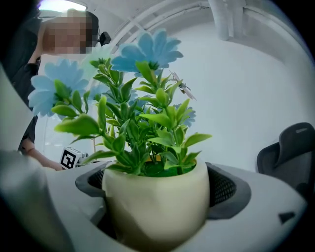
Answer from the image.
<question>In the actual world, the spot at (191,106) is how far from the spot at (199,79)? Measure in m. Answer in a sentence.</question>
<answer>The distance of the spot at (191,106) from the spot at (199,79) is about 0.223 metres.</answer>
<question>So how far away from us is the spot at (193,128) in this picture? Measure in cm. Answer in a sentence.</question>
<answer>The estimated depth of the spot at (193,128) from the camera is 46.6 centimetres.</answer>
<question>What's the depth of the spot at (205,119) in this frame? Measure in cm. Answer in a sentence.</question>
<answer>Seen from the camera, the spot at (205,119) lies at a depth of 42.7 centimetres.</answer>
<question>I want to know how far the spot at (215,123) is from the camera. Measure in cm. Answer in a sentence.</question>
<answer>The camera sees the spot at (215,123) at a depth of 38.7 centimetres.</answer>
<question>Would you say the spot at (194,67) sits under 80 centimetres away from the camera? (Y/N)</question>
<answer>Y</answer>
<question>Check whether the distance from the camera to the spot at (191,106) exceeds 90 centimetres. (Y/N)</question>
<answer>N</answer>
